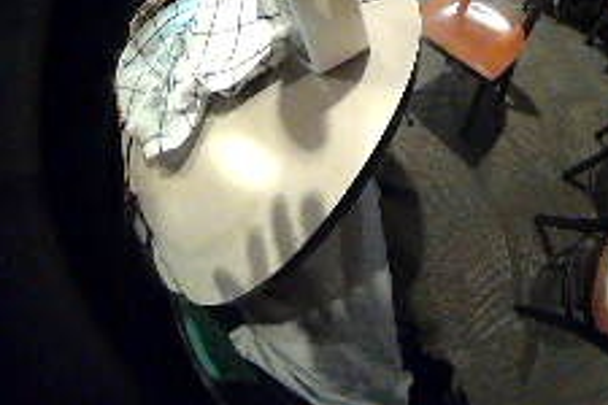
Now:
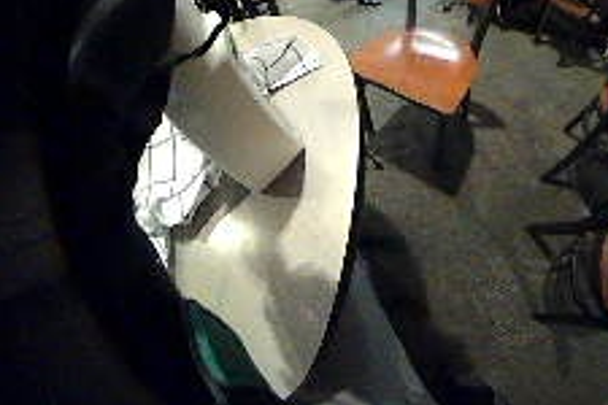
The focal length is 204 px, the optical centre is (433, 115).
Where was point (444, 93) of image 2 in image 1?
[489, 60]
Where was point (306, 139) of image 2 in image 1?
[373, 40]
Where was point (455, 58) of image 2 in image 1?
[505, 32]
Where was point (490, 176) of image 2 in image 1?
[512, 159]
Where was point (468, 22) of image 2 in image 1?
[524, 8]
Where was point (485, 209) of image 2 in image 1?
[500, 187]
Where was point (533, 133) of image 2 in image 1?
[564, 130]
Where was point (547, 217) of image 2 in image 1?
[556, 212]
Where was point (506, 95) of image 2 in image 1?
[546, 87]
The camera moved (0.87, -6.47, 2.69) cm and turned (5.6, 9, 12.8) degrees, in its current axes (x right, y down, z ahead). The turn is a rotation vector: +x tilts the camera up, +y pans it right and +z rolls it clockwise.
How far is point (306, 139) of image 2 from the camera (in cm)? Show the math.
Same point in image 1: (373, 40)
Lens distortion: too large to triangulate
Depth ≈ 18.5 cm
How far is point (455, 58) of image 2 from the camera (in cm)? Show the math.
Same point in image 1: (505, 32)
Lens distortion: too large to triangulate
Depth ≈ 72.0 cm
